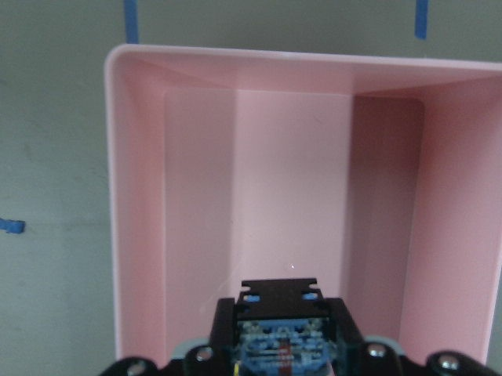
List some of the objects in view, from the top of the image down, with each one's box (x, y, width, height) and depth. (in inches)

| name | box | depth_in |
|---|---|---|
| blue tape strip | [415, 0, 13, 40] | 11.7 |
| blue tape strip | [124, 0, 15, 44] | 11.4 |
| pink plastic bin | [106, 45, 396, 319] | 12.3 |
| blue tape strip | [0, 219, 25, 14] | 12.2 |

